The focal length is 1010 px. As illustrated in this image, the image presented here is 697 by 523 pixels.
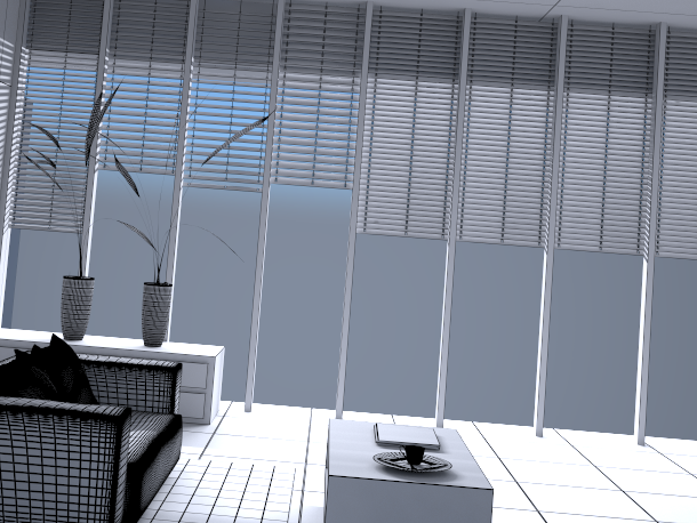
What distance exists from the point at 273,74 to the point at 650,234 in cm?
297

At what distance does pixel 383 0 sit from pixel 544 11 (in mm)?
1178

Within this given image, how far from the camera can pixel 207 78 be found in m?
8.45

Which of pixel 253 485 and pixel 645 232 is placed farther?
pixel 645 232

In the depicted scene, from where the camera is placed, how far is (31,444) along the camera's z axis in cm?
404

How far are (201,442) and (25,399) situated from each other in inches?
85.5

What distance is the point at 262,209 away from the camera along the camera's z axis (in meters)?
7.33

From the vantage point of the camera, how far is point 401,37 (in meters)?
7.42

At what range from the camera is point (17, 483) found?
405 cm

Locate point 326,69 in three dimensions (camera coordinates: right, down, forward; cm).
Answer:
(-17, -144, 745)

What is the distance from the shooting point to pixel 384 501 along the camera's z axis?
13.4 ft

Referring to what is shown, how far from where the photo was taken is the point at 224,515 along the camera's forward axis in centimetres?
476

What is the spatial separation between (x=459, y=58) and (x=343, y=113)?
958 mm

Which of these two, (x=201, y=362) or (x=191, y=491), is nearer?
(x=191, y=491)

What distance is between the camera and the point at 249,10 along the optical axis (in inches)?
300

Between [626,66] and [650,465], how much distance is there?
2846 millimetres

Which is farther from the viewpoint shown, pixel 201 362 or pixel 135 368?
pixel 201 362

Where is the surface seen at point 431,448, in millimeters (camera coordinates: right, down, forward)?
(372, 838, 4704)

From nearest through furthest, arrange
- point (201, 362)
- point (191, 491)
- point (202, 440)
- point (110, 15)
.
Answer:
point (191, 491), point (202, 440), point (201, 362), point (110, 15)

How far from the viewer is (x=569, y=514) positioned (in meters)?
5.35

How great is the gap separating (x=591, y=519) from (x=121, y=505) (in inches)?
96.0

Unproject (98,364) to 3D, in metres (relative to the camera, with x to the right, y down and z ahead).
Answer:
(-1.34, 0.55, 5.45)

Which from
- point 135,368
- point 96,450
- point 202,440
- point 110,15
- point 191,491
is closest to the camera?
point 96,450
